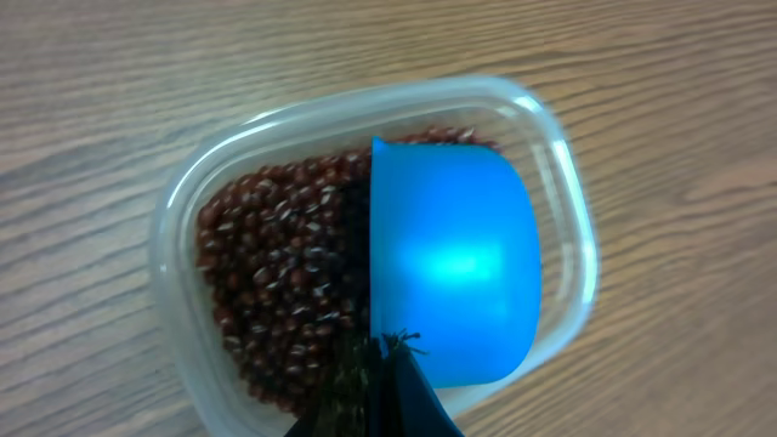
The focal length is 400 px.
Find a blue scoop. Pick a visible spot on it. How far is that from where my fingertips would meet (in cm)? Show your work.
Where the fingertips would meet: at (384, 361), depth ≈ 9.5 cm
Blue scoop: at (454, 242), depth ≈ 10.7 cm
Forward = object depth - fingertip depth = 10.7 - 9.5 = 1.2 cm
Right of the fingertips ≈ 1.9 cm
Down from the fingertips ≈ -2.8 cm
Straight-line distance = √(forward² + right² + down²) = √(1.2² + 1.9² + (-2.8)²) = 3.6 cm
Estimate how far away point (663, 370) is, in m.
0.27
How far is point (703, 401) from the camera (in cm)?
27.7
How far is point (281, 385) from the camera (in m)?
0.14
